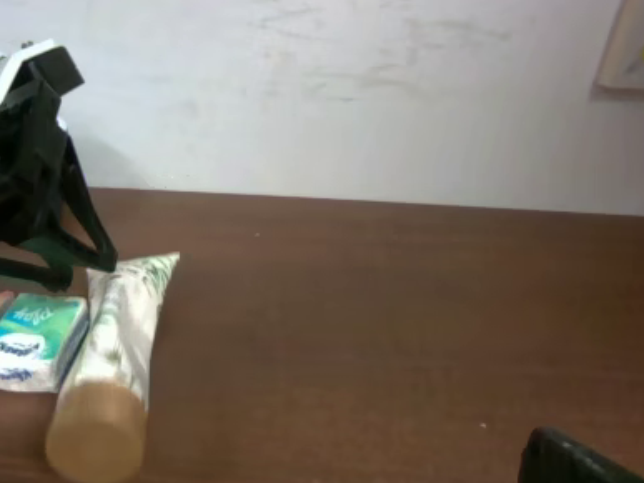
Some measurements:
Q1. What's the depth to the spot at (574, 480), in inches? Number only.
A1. 3.3

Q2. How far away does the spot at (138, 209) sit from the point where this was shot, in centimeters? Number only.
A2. 56.7

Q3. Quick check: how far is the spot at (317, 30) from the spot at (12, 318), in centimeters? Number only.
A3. 39.9

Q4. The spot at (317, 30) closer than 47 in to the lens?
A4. Yes

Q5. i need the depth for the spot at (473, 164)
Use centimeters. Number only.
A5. 63.5

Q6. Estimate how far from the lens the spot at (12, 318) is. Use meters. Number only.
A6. 0.331

